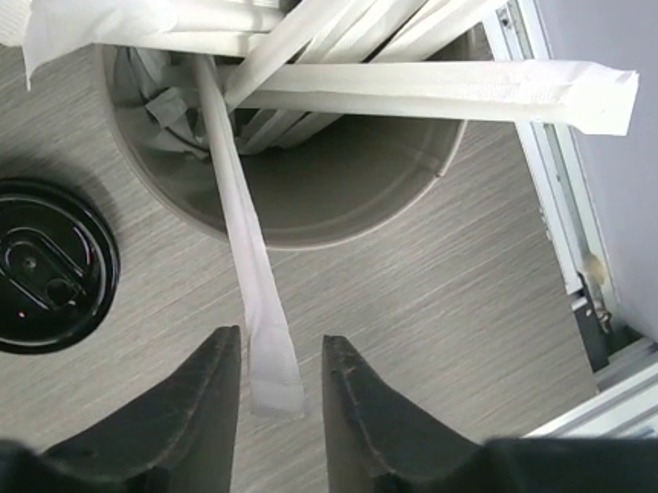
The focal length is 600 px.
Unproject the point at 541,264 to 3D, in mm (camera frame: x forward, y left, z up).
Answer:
(403, -139, -13)

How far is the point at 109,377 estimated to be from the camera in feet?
1.151

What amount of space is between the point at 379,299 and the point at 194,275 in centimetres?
11.7

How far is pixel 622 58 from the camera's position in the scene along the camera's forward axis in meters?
0.343

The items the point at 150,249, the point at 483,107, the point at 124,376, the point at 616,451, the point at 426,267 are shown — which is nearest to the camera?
the point at 616,451

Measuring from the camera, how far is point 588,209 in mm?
449

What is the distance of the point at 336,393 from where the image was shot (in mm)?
104

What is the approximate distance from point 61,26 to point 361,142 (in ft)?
0.510

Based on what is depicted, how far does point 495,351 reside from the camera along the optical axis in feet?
1.372

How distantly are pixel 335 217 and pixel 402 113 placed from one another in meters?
0.040

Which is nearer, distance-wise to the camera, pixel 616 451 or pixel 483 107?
pixel 616 451

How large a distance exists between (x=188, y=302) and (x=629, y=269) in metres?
0.322

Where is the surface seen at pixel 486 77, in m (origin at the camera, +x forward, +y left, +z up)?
(0.162, -0.041, 0.044)

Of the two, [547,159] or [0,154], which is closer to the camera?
[0,154]

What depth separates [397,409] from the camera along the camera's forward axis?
9.5 centimetres

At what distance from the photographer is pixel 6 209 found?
277 millimetres

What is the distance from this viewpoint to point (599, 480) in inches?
1.34
